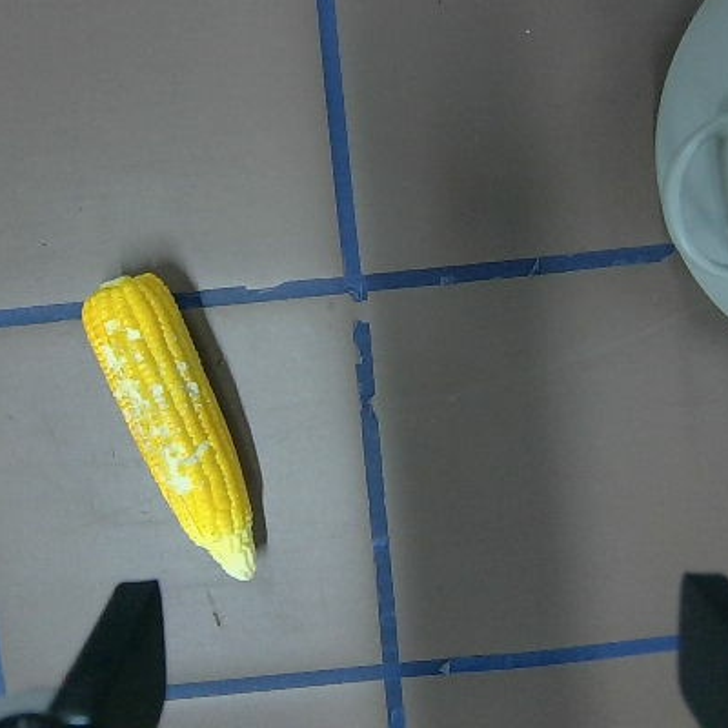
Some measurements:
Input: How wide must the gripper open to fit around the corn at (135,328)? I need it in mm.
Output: 48
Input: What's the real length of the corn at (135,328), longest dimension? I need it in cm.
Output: 18.7
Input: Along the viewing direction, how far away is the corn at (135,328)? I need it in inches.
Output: 17.5
